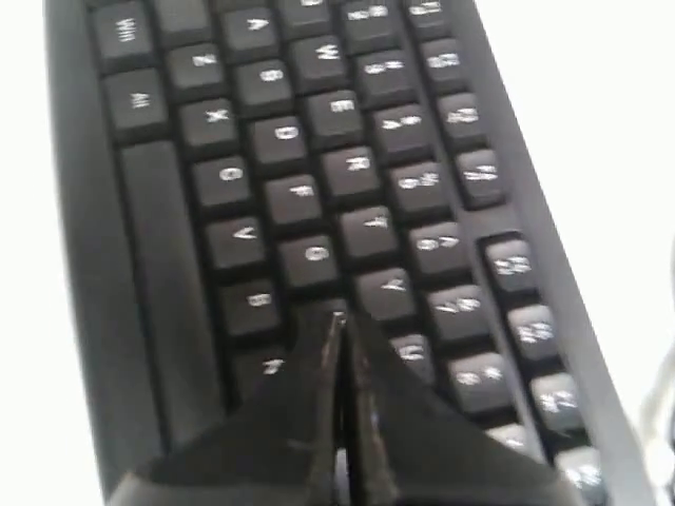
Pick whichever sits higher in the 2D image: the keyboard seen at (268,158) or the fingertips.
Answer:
The keyboard seen at (268,158)
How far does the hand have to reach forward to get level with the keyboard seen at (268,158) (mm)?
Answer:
52 millimeters
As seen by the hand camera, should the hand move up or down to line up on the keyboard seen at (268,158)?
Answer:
Up
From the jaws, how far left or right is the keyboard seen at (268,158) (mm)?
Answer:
21 millimeters left
